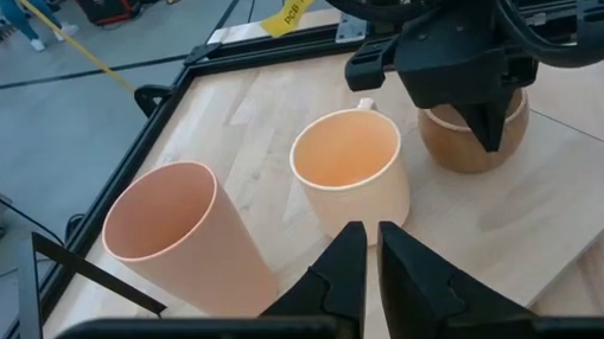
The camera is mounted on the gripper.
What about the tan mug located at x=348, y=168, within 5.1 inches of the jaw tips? no
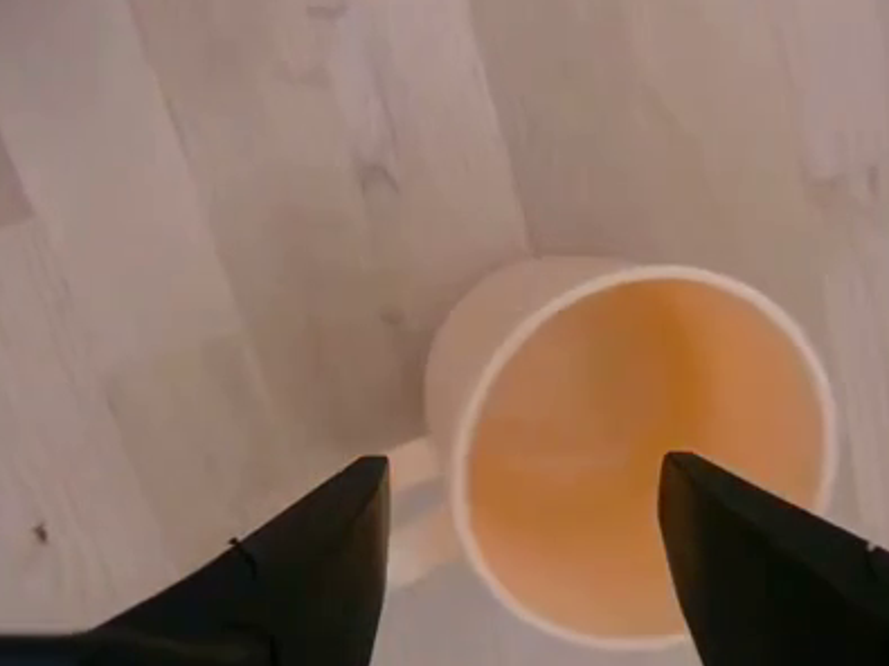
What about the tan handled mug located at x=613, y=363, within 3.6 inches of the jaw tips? no
